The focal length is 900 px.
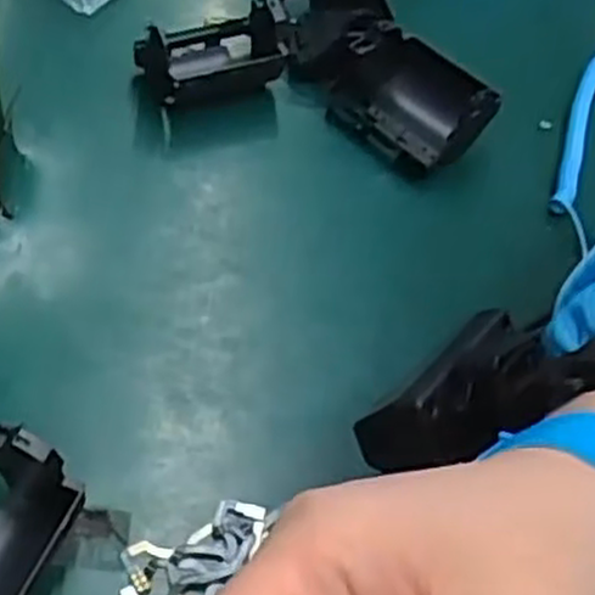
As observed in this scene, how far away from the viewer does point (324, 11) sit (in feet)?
1.765

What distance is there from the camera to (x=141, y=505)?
32.6cm

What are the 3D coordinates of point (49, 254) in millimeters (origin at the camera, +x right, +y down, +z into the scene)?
(-111, -19, 392)

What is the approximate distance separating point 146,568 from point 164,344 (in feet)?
0.323

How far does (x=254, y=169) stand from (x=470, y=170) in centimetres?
10.7

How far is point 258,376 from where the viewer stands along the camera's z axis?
1.227 ft

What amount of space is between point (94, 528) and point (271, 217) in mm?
181

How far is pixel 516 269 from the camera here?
439 mm

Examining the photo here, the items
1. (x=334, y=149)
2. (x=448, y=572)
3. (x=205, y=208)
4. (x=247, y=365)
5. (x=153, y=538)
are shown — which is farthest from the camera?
(x=334, y=149)

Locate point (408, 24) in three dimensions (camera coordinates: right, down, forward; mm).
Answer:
(98, -252, 876)

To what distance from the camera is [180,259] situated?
1.333 feet

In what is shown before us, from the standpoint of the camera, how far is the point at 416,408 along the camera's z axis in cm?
28.8

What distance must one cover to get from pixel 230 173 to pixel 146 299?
9.5 cm

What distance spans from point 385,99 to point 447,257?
97 mm

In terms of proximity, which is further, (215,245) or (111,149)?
(111,149)

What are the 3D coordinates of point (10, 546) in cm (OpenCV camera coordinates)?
(-10.1, 8.8, 30.1)

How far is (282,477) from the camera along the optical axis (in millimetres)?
344

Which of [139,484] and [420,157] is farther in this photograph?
[420,157]

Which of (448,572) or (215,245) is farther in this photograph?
(215,245)

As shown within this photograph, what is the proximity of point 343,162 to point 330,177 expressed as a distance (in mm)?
13

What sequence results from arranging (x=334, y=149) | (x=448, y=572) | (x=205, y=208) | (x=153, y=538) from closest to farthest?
(x=448, y=572) → (x=153, y=538) → (x=205, y=208) → (x=334, y=149)

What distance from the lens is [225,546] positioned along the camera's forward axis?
319 mm

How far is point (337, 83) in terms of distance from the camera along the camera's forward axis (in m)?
0.480
